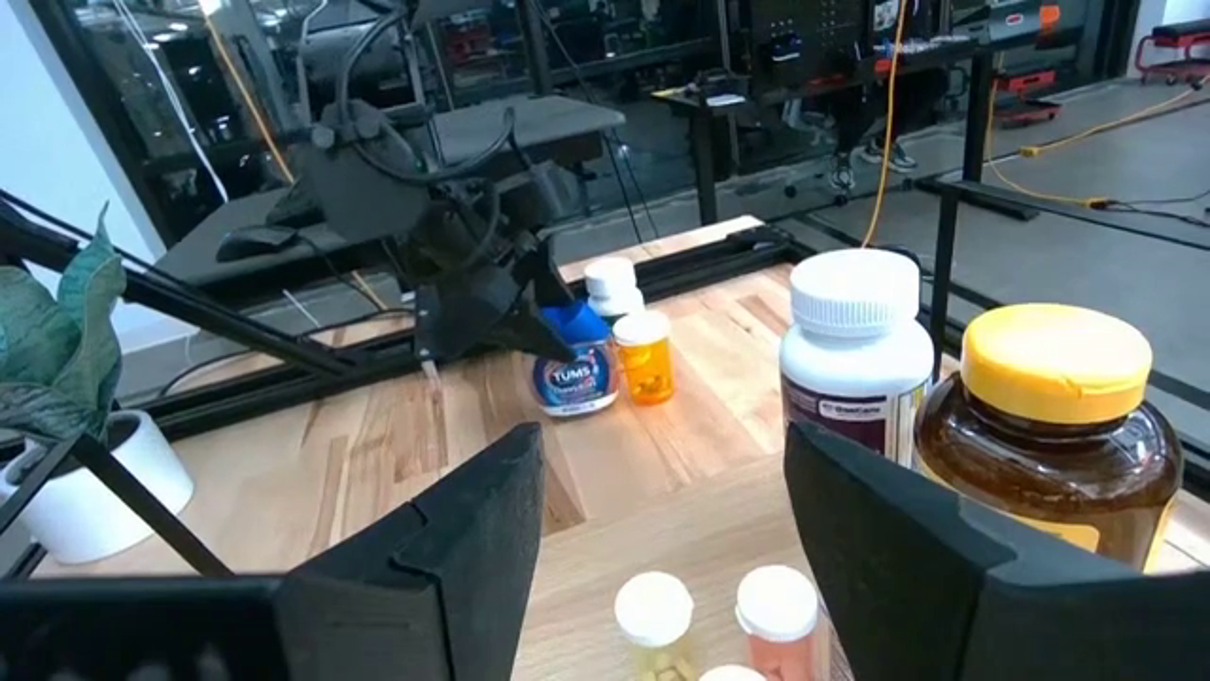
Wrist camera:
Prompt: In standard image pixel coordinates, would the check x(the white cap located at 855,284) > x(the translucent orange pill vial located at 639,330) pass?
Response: yes

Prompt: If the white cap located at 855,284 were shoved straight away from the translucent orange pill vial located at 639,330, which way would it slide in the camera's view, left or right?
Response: right

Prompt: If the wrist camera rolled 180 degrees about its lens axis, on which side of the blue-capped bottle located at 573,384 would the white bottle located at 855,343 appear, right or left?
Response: left

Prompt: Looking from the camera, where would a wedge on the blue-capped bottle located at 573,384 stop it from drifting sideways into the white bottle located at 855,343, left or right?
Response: right

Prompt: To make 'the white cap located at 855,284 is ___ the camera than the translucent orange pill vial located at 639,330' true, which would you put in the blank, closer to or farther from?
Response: closer to

